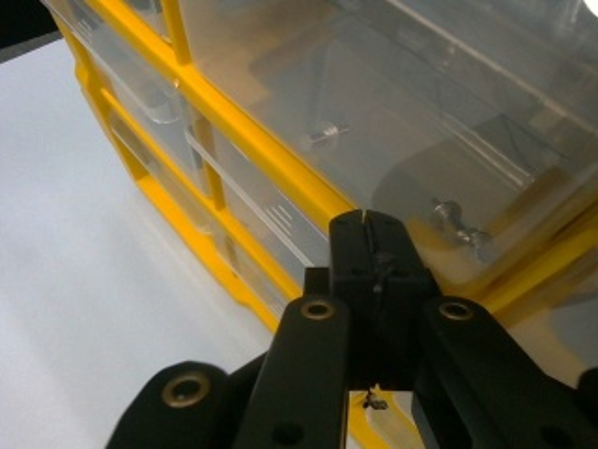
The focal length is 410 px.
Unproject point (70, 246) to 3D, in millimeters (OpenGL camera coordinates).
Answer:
(-186, -18, -342)

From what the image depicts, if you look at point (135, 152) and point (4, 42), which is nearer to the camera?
point (135, 152)

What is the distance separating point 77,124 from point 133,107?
20.4 centimetres

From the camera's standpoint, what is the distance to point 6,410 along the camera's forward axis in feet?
0.928

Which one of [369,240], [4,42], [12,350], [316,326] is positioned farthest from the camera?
[4,42]

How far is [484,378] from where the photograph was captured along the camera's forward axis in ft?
0.182

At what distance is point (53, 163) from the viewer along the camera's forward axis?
38.0 centimetres

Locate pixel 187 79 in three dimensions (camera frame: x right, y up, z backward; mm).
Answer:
(-38, 50, -143)

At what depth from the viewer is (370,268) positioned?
83 mm

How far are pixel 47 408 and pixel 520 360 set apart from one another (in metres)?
0.320

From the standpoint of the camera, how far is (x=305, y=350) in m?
0.063

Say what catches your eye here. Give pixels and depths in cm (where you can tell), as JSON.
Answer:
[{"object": "clear drawer", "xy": [451, 120]}, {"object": "yellow drawer box", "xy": [236, 120], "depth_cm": 13.3}]

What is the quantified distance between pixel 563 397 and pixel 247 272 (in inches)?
8.45

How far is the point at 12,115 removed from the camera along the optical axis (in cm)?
40.6

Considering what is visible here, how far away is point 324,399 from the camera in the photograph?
0.175ft

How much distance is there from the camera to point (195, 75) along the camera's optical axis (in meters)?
0.146

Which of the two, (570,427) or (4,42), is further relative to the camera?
(4,42)

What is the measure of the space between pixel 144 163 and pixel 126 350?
0.137 metres
